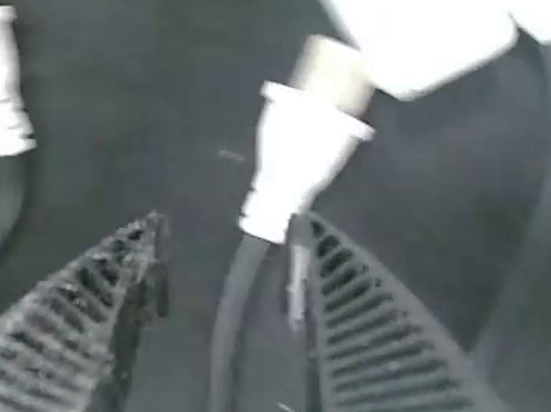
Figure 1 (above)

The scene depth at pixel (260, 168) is 18.7 cm.
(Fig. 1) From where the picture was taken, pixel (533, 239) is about 19.0 cm away.
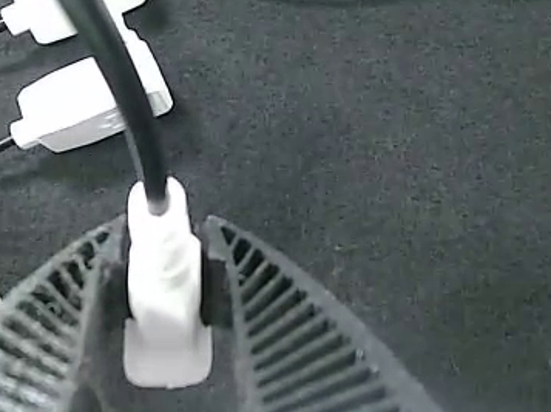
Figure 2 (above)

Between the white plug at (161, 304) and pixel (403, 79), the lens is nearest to the white plug at (161, 304).
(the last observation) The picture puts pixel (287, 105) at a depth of 25.1 cm.
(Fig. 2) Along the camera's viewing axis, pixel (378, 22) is 26.4 cm out.
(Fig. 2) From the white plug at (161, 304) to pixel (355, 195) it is 12.3 cm.
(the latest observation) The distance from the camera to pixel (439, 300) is 21.5 cm.
